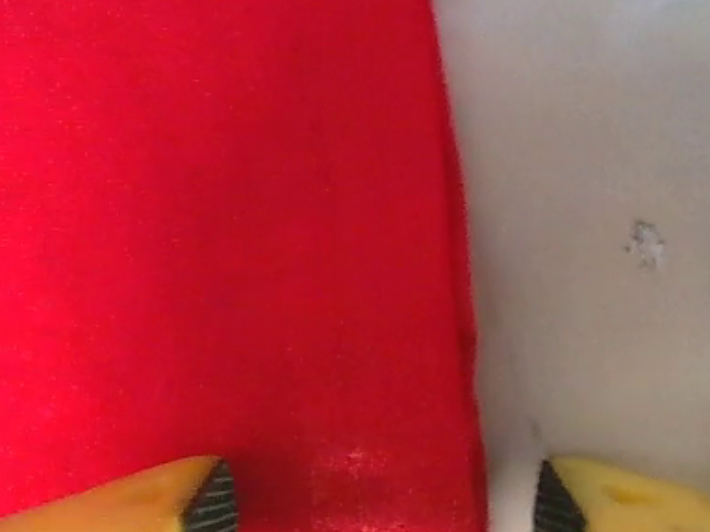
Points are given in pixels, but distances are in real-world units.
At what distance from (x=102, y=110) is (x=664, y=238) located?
2.53 inches

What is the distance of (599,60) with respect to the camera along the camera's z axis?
71 mm

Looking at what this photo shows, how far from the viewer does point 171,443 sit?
101mm

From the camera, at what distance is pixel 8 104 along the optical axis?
0.280 ft

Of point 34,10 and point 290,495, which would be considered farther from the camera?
point 290,495

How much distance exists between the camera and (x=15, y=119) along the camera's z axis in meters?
0.086

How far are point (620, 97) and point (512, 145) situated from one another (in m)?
0.012

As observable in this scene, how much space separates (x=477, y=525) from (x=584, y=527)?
26 millimetres

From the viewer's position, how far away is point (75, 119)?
0.084 meters

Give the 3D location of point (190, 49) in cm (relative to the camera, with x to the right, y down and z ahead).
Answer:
(-1.8, -2.4, 7.8)

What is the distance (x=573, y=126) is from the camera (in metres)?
0.074

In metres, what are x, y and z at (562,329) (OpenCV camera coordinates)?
(0.024, 0.007, 0.084)

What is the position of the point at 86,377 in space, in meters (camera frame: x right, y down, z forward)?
(-0.036, 0.015, 0.099)

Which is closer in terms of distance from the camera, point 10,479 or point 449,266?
point 449,266

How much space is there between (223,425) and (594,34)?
66 millimetres

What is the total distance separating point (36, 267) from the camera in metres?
0.094

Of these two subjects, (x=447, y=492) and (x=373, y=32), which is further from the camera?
(x=447, y=492)

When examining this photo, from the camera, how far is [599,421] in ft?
0.289

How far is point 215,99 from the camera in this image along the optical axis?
80 millimetres

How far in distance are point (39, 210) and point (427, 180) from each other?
48mm

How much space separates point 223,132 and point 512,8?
0.112 ft
